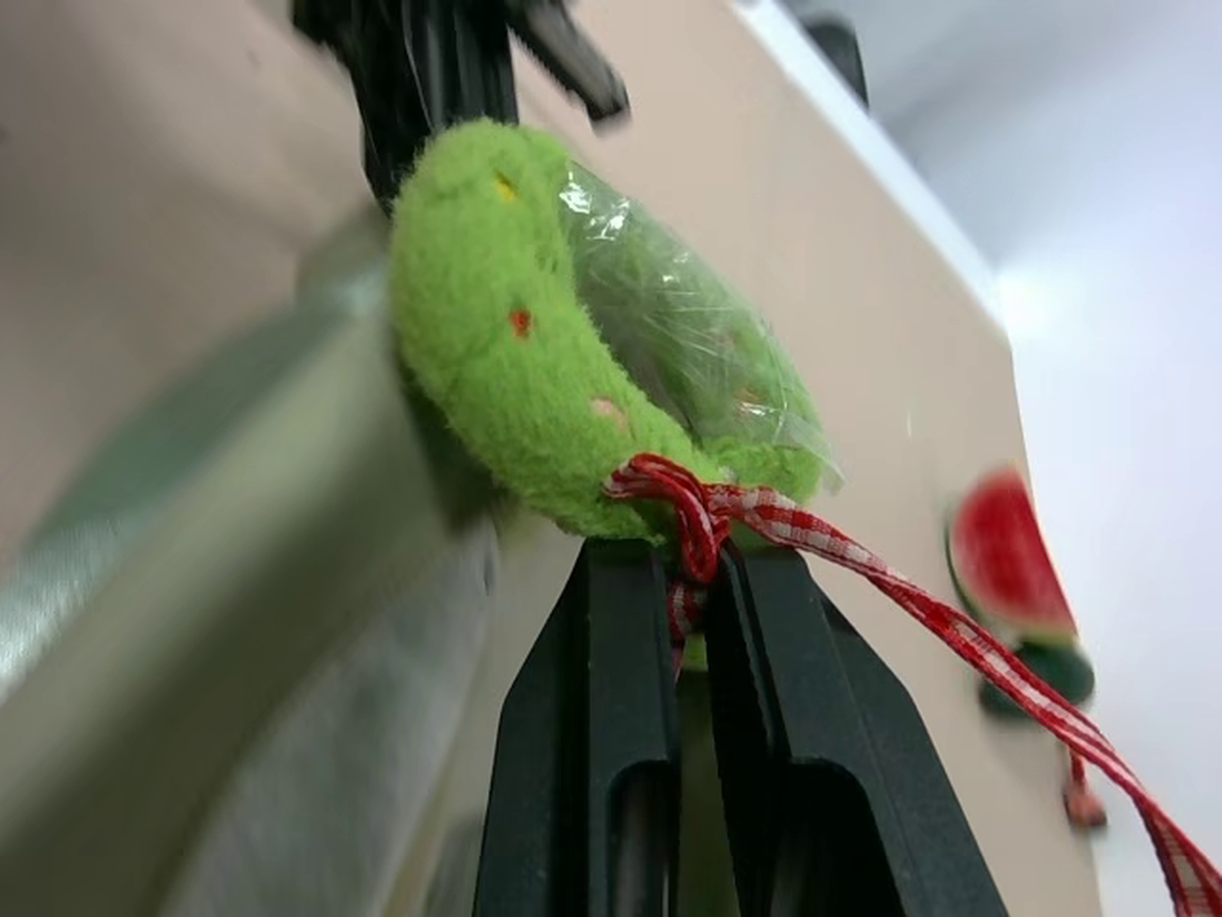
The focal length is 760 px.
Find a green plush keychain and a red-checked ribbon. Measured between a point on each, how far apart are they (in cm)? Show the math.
Green plush keychain: pixel (503, 342), depth ~ 8.2 cm
Red-checked ribbon: pixel (707, 507), depth ~ 8.5 cm
Offset in the image plane ~ 2.9 cm
Depth offset = 8.5 - 8.2 = 0.3 cm
Distance = sqrt(offset in the image plane**2 + depth offset**2) = sqrt(2.9**2 + 0.3**2) = 2.9 cm
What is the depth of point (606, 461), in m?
0.084
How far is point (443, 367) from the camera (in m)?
0.084
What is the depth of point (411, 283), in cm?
8.6
